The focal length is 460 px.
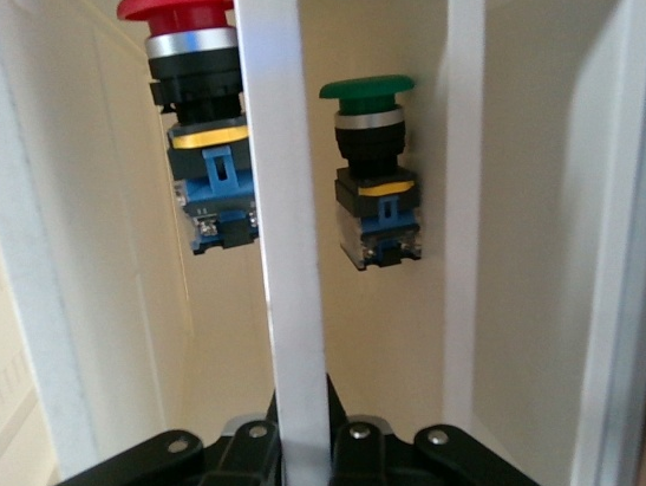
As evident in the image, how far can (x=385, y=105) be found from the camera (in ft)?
0.59

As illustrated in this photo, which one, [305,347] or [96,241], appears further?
[96,241]

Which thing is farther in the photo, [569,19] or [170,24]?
[569,19]

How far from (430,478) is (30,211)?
0.402ft

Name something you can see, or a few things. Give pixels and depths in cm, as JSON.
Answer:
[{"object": "similar green-capped button", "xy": [373, 170], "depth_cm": 18.7}]

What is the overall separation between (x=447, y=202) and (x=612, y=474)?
6.06 inches

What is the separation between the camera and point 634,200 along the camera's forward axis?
6.64 inches

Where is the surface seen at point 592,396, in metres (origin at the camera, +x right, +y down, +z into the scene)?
(0.116, 0.066, 0.193)

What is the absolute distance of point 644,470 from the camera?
0.20 metres

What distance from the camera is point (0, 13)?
117 millimetres

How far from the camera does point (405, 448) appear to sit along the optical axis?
11.1cm

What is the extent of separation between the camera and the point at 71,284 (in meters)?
0.14

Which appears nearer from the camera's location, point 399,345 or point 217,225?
point 217,225

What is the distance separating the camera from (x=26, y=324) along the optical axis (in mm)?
132

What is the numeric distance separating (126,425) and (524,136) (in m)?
0.22

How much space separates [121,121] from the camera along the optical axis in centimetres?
24.4

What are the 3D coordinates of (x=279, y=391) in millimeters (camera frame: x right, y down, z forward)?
(-10, 34, 104)

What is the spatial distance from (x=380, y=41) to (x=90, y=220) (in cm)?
13.9
